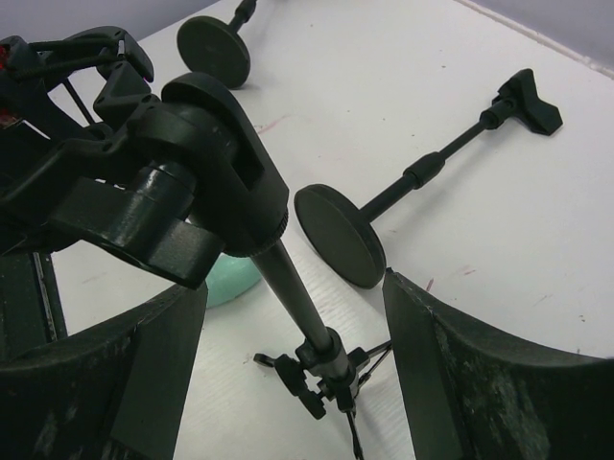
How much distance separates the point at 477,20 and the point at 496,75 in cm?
13.0

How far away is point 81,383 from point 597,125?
0.54 meters

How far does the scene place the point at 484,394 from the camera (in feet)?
0.21

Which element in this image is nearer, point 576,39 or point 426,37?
point 576,39

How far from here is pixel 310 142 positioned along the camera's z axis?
49.3cm

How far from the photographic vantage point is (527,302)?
1.116 feet

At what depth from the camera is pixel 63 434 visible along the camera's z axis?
65 mm

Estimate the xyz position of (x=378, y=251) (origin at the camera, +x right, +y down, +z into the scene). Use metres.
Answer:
(0.055, 0.016, 0.302)

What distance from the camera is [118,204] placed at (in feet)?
0.33

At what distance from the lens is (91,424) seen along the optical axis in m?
0.07

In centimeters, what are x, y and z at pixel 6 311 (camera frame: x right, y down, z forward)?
(-35.9, 9.4, 44.0)

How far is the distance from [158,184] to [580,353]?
0.36m

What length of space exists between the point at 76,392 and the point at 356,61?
0.58m

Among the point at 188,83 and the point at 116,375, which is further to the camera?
the point at 188,83

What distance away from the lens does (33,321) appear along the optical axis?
1.403 ft

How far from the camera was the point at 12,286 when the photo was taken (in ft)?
1.51

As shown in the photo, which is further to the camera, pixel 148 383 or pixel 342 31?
pixel 342 31
